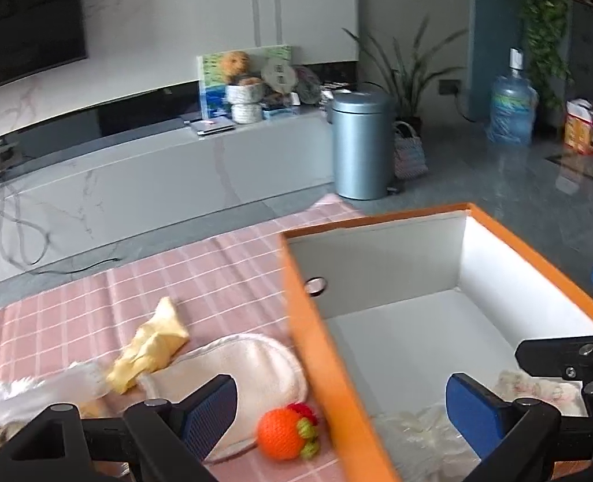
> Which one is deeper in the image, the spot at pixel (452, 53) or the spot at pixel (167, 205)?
the spot at pixel (452, 53)
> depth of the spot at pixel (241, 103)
approx. 1.62 metres
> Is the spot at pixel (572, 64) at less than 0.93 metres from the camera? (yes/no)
no
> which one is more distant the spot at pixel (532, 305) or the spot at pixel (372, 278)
the spot at pixel (372, 278)
